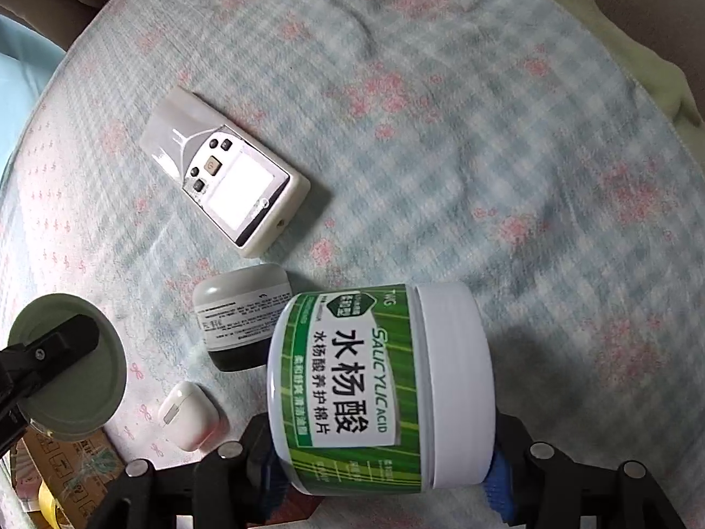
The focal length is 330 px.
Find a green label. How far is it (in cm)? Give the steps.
Location: (348, 379)
Opposite edges: (281, 397), (415, 387)
Size in pixels = √((415 − 281)² + (397 − 387)²) = 134 px
Actual size ≈ 3.4 cm
Depth = focal length × actual size / size in pixels = 330 × 3.4 / 134 = 8.4 cm
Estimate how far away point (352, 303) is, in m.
0.096
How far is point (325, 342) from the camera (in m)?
0.086
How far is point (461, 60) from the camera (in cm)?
18.7
